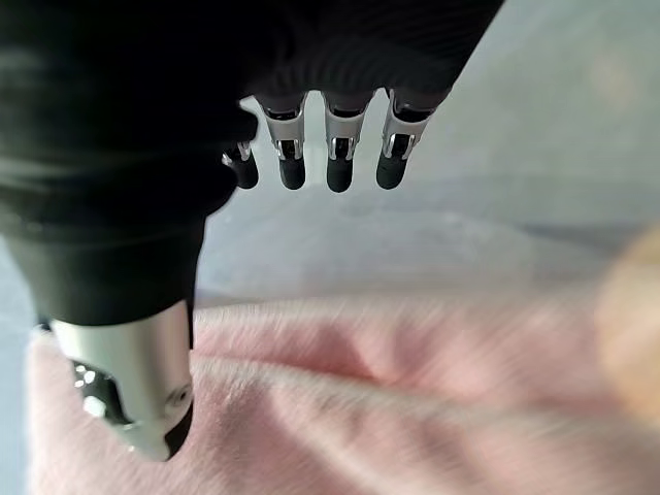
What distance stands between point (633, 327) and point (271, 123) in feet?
0.886

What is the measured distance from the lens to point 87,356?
68 millimetres

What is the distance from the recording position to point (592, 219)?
23.9cm

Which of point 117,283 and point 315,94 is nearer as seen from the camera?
point 117,283

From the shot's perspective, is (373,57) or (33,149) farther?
(373,57)

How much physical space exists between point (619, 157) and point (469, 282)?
0.457ft

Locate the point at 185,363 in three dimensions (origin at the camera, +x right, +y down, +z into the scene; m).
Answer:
(-0.031, 0.025, 0.080)

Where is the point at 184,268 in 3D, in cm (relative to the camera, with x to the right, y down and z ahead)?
(-2.9, 0.1, 7.2)

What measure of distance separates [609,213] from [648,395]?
126 millimetres

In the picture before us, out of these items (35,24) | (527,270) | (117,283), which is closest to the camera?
(35,24)

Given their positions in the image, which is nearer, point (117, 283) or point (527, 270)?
point (117, 283)

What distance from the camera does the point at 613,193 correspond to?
0.236 metres

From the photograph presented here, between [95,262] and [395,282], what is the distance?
0.735 feet

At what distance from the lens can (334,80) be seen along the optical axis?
3.55 inches

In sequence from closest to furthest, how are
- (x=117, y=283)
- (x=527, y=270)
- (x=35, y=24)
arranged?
(x=35, y=24) < (x=117, y=283) < (x=527, y=270)

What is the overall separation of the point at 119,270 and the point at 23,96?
0.099 ft

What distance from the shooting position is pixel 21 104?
0.047m

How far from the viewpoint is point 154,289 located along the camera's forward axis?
0.067 m

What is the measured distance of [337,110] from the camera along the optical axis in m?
0.116

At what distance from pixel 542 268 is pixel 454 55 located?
0.719 feet

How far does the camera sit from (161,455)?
3.29 inches

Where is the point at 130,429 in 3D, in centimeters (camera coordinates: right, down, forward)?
(-4.3, 3.9, 7.6)

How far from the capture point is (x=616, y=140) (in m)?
0.233
